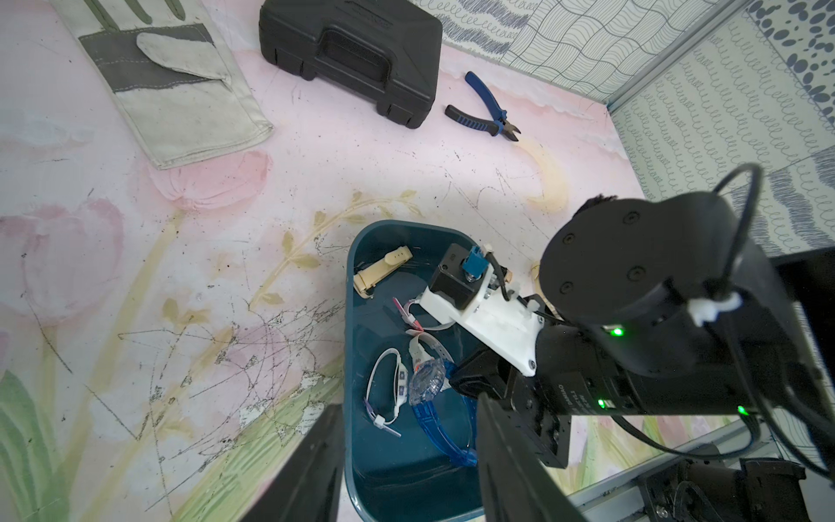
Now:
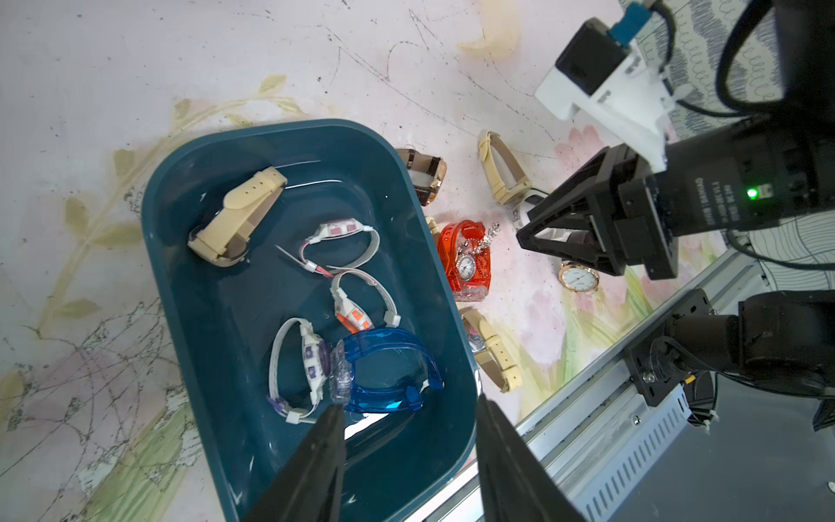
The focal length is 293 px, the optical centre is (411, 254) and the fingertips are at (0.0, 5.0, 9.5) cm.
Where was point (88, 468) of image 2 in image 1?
[246, 408]
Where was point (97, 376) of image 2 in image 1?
[269, 346]
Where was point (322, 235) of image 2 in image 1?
[424, 299]
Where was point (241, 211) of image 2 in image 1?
[388, 266]
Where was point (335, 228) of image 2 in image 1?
[434, 297]
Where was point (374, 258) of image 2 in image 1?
[446, 329]
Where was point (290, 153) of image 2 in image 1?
[415, 240]
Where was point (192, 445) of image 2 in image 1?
[308, 419]
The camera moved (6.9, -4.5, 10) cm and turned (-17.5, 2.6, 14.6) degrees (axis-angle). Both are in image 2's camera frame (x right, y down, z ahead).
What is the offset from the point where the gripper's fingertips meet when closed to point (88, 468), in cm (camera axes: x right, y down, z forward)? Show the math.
Same point in image 1: (246, 408)
Lens distortion: small
Corrected for the turn = (246, 408) rotated by (17.5, -2.6, -14.6) degrees = (279, 343)
Disparity in x = 279 - 88 = 191 px
Pixels from centre = 279 - 411 = -132 px
Depth = (focal length × move right - pixels from centre × move ahead) / disparity = (293 × 6.9 - (-132) × 10) / 191 = (2021.7 - (-1320)) / 191 = 3341.7 / 191 = 17.5 cm
Right of the camera ≈ -19.4 cm
Down from the camera ≈ 12.1 cm
Offset = (right, down, depth) - fingertips = (-19.4, 12.1, 17.5) - (0.0, 5.0, 9.5) = (-19.4, 7.1, 8.0) cm
Between the fingers? no
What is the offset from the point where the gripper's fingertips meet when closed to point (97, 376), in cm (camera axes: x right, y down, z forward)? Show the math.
Same point in image 1: (269, 346)
Lens distortion: small
Corrected for the turn = (269, 346) rotated by (17.5, -2.6, -14.6) degrees = (278, 288)
Disparity in x = 278 - 97 = 181 px
Pixels from centre = 278 - 411 = -133 px
Depth = (focal length × move right - pixels from centre × move ahead) / disparity = (293 × 6.9 - (-133) × 10) / 181 = (2021.7 - (-1330)) / 181 = 3351.7 / 181 = 18.5 cm
Right of the camera ≈ -19.9 cm
Down from the camera ≈ 7.3 cm
Offset = (right, down, depth) - fingertips = (-19.9, 7.3, 18.5) - (0.0, 5.0, 9.5) = (-19.9, 2.3, 9.0) cm
Between the fingers? no
